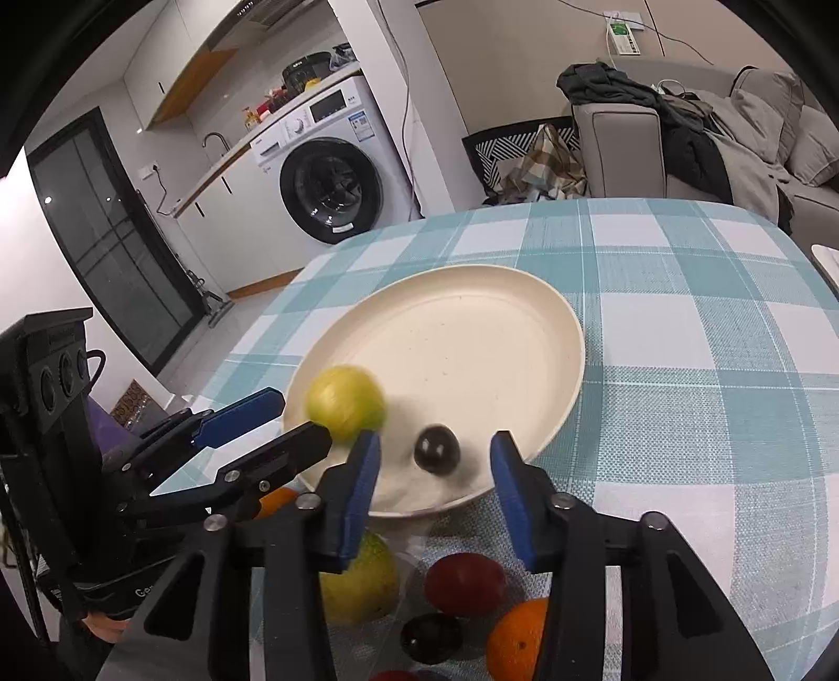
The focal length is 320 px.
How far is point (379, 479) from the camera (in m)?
0.168
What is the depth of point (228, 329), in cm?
180.2
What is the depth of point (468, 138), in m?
1.260
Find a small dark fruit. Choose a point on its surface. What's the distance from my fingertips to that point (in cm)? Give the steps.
Where the fingertips would meet: pixel (437, 450), depth ~ 12.9 cm
Small dark fruit: pixel (437, 451), depth ~ 14.4 cm
Forward = object depth - fingertip depth = 14.4 - 12.9 = 1.5 cm
Right of the fingertips ~ 0.0 cm
Down from the fingertips ~ 0.4 cm
Straight-line distance = sqrt(forward**2 + right**2 + down**2) = sqrt(1.5**2 + 0.0**2 + 0.4**2) = 1.6 cm
